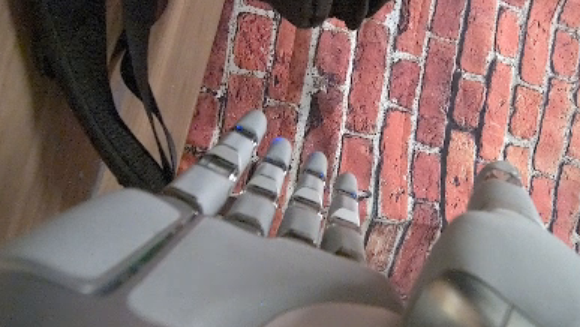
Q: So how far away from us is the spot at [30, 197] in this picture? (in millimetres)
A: 240 millimetres from the camera.
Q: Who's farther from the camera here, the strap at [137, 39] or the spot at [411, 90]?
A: the spot at [411, 90]
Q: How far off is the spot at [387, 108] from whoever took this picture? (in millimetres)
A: Its depth is about 578 millimetres.
